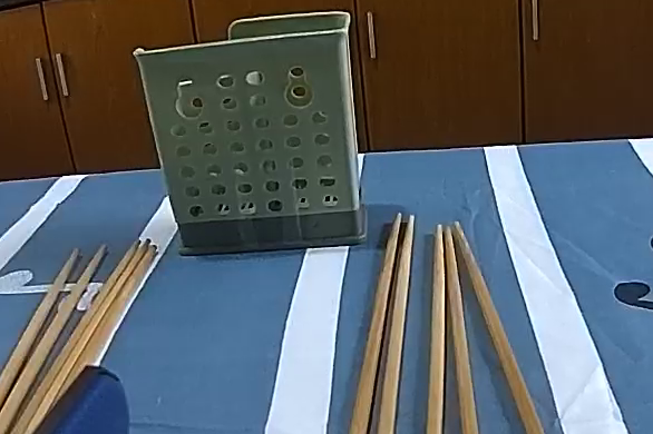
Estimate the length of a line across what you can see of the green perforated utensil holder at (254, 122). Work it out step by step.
Actual size: about 12.8 cm
Edges: (156, 141), (353, 126)
Size in the image = sqrt((353 - 156)^2 + (141 - 126)^2) = 198 px
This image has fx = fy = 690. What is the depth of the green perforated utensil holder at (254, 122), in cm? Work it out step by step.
Distance = focal length * actual size / size in the image = 690 * 12.8 / 198 = 44.6 cm
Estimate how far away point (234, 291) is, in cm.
40.7
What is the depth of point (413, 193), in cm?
52.2
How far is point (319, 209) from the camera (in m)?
0.447
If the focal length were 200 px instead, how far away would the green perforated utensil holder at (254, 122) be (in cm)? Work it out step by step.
Distance = focal length * actual size / size in the image = 200 * 12.8 / 198 = 12.9 cm
